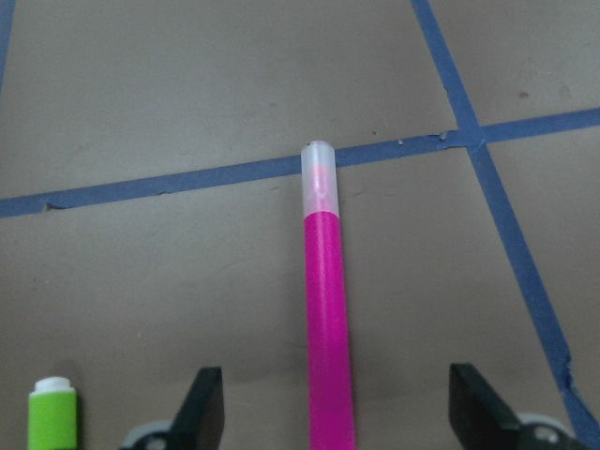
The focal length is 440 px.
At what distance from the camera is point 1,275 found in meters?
0.19

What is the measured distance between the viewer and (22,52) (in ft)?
0.80

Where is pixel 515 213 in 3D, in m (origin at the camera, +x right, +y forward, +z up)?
(0.094, 0.193, 0.005)

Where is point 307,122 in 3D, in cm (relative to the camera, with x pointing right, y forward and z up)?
(0.3, 21.8, 5.1)

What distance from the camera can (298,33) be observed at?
24.2 cm

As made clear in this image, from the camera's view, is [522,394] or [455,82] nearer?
[522,394]

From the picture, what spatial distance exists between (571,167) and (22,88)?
11.08 inches

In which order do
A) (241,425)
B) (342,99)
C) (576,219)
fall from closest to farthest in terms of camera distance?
(241,425), (576,219), (342,99)

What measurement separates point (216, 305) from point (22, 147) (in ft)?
0.43

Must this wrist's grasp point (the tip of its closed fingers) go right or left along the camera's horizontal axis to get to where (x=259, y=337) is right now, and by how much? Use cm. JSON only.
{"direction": "left", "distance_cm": 2.9}

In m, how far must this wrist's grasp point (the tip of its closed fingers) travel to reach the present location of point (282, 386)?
0.02

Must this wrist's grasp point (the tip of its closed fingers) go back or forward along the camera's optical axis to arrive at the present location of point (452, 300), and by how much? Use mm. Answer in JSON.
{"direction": "forward", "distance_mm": 19}

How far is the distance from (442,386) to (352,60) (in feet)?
0.54

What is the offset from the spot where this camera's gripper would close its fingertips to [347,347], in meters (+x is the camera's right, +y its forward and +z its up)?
(0.006, 0.006, 0.011)

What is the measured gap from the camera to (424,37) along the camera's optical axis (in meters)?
0.24

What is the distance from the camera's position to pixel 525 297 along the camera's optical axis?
17.8 centimetres

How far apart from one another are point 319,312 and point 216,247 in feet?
0.18

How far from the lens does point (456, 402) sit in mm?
142

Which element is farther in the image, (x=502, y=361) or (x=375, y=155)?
(x=375, y=155)

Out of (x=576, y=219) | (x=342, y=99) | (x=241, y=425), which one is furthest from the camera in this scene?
(x=342, y=99)

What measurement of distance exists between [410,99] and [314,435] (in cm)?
16.1

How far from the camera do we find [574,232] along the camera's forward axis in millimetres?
188

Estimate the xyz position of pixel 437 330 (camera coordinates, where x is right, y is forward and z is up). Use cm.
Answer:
(5.4, 17.4, -4.2)

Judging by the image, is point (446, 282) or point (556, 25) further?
point (556, 25)

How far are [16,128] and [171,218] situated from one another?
102 mm

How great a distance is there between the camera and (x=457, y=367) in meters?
0.14

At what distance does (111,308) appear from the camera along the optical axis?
18.3 cm
